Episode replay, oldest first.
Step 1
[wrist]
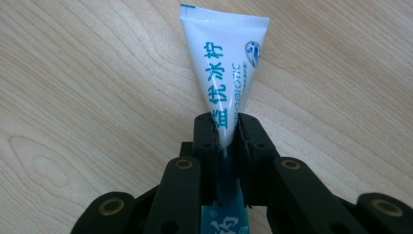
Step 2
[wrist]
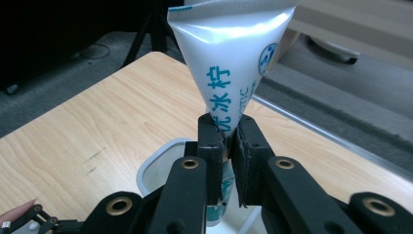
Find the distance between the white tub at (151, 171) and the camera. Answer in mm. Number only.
229
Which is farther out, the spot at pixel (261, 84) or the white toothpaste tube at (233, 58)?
spot at pixel (261, 84)
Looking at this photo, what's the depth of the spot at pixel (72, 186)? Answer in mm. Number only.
309
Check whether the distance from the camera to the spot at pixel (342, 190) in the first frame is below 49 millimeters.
Nope
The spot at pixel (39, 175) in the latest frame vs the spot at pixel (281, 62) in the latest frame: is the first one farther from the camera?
Nope
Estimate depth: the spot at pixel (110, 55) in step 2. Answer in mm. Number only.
1537
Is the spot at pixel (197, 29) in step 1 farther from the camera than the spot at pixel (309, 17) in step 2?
Nope
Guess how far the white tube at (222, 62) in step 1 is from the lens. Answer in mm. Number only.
82
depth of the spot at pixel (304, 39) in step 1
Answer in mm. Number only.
127
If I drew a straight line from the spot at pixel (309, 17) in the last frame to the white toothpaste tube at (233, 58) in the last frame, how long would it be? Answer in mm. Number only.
1308
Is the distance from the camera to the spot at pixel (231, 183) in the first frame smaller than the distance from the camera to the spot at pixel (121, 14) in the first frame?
Yep
